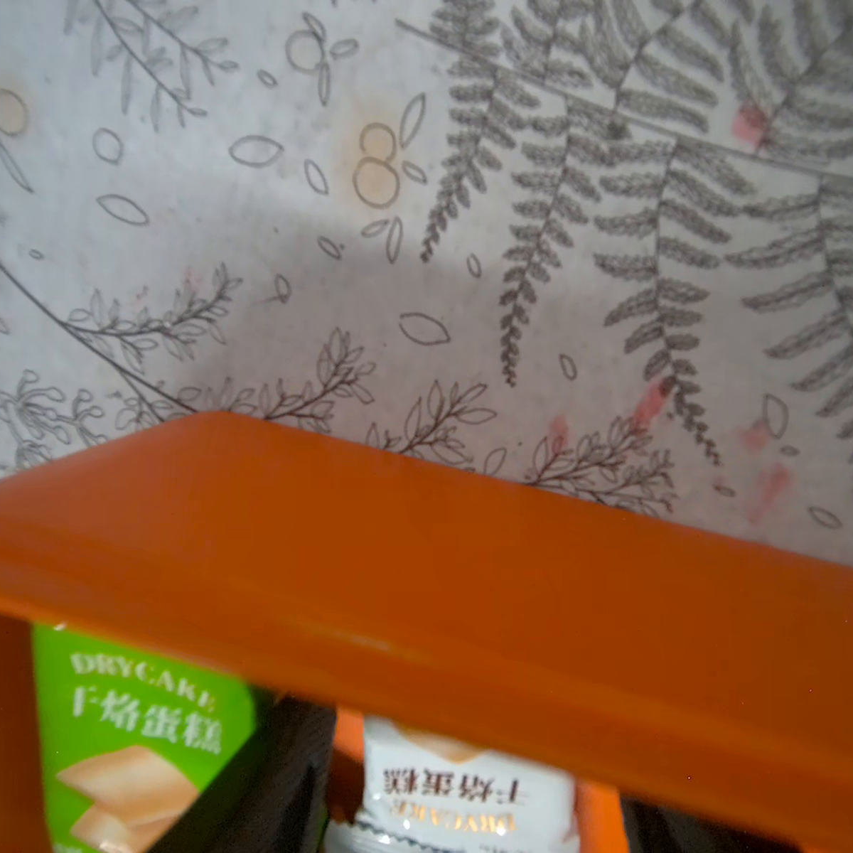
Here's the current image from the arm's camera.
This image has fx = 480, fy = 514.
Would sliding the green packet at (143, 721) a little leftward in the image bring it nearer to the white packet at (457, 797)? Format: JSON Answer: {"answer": "no"}
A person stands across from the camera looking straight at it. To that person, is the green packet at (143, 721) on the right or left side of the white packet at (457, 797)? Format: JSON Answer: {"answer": "right"}
